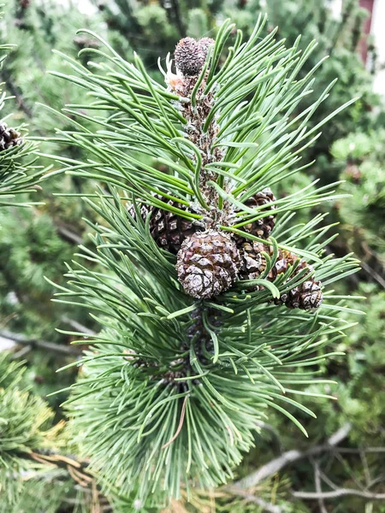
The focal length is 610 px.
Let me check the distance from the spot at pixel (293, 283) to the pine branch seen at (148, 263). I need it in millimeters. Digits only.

69

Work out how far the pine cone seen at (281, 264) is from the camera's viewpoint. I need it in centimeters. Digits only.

27.0

